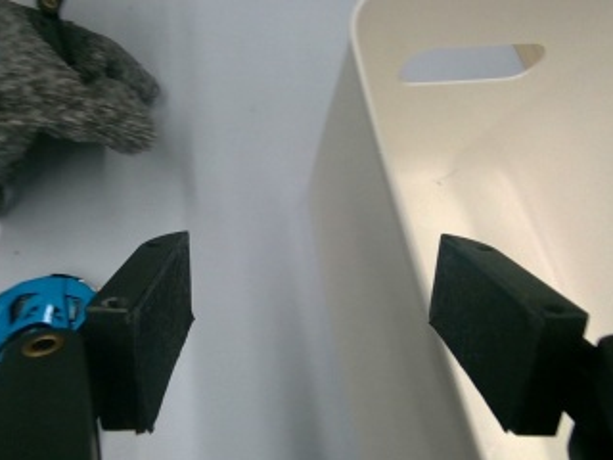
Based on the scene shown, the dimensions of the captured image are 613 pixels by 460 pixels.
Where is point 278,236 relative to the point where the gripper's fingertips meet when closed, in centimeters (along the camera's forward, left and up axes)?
(17.1, 1.9, 0.2)

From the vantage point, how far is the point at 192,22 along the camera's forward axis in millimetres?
348

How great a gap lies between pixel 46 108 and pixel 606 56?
0.296 metres

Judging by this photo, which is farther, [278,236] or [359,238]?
[278,236]

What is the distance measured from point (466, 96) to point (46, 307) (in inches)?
10.68

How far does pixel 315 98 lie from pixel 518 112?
0.144 meters

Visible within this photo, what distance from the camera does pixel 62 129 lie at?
192 millimetres

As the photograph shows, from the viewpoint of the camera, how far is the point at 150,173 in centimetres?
28.5

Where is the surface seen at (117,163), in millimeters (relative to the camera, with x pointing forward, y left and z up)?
(284, 134, 47)

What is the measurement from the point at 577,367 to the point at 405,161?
25.3 centimetres

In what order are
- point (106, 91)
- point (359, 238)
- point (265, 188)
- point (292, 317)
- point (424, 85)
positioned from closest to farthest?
point (359, 238) → point (106, 91) → point (424, 85) → point (292, 317) → point (265, 188)

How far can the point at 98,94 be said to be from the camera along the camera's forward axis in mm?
201

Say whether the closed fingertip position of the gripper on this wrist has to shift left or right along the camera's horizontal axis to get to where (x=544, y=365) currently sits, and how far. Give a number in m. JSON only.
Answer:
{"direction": "right", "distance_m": 0.037}

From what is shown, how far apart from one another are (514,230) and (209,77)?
0.259 m

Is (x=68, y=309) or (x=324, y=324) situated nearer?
(x=68, y=309)

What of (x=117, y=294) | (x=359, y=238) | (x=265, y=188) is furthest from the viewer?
(x=265, y=188)

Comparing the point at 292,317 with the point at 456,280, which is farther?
the point at 292,317

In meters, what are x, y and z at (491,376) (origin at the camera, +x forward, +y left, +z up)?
(0.078, -0.033, -0.027)

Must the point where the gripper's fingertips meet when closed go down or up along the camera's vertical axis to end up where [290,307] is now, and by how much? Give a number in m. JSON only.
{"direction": "down", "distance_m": 0.043}

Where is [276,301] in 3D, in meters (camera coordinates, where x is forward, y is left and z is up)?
(0.265, 0.020, -0.046)

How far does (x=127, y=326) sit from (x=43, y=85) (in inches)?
6.95

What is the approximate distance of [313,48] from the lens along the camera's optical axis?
358 mm

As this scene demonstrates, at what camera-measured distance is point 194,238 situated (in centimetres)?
27.2

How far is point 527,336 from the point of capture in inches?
2.67

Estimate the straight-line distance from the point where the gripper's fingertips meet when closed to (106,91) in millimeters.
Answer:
159

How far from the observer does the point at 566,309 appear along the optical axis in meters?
0.067

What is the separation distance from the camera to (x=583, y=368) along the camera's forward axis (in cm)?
6.7
